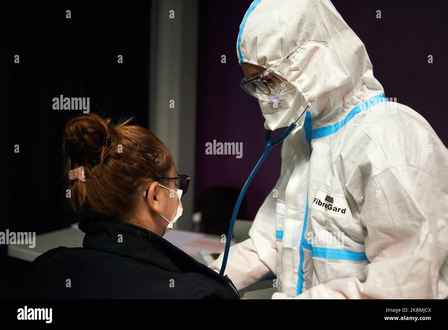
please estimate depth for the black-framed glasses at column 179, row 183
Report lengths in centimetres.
118.7 cm.
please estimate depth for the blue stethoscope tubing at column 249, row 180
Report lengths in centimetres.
115.9 cm.
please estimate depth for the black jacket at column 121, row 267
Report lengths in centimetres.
95.5 cm.
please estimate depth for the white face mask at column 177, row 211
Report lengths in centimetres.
117.3 cm.
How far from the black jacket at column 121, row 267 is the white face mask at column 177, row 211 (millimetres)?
255 mm.
